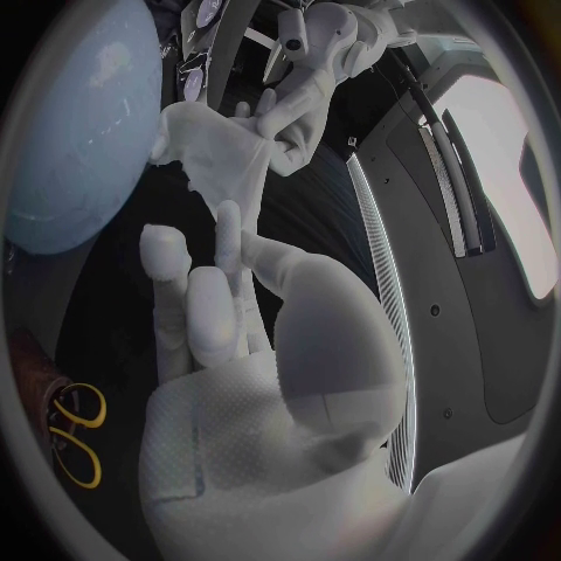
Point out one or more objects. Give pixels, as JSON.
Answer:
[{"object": "yellow-handled scissors", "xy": [73, 436]}]

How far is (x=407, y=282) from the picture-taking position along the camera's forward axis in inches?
43.13

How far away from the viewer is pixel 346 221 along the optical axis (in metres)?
1.347

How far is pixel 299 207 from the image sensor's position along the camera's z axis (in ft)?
3.351

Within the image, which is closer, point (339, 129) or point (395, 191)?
point (395, 191)

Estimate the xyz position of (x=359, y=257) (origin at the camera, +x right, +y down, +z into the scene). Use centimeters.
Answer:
(73.4, -15.8, 126.8)

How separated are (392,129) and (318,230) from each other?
6.696 ft

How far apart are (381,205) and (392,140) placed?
900mm

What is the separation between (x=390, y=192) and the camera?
4.626 feet

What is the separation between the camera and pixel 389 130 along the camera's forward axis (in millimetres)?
1520

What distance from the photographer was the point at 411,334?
958 millimetres

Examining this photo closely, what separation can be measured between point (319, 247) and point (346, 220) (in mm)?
587

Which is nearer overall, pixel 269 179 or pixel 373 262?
pixel 269 179

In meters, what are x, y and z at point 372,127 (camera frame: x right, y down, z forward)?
(1.561, -1.982, 1.813)

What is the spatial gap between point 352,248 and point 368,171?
127.4cm

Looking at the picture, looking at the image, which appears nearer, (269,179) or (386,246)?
(269,179)

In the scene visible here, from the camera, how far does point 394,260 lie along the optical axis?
1247 millimetres

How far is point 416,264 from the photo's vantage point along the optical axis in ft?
3.433
